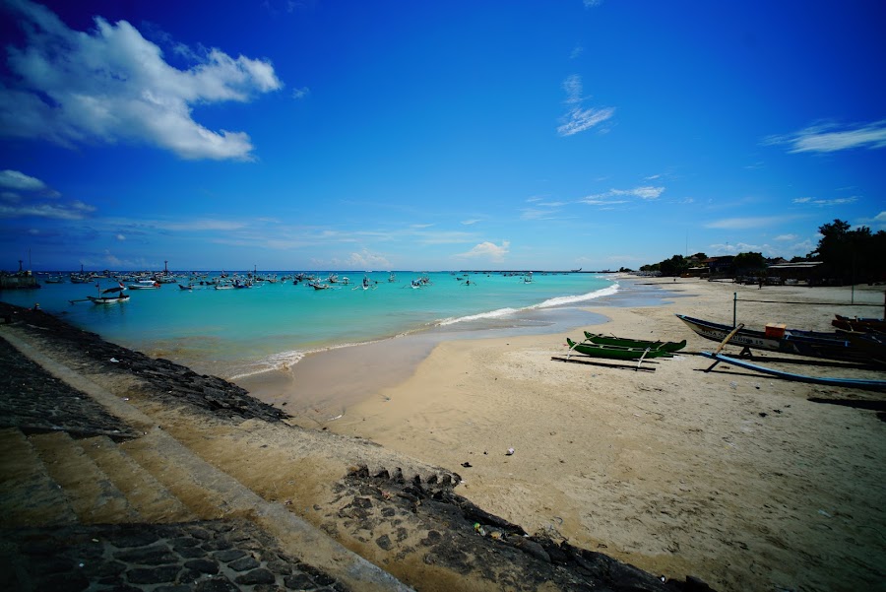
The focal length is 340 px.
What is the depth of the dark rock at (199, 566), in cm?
294.5
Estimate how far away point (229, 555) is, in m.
3.166
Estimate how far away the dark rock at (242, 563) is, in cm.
307.6
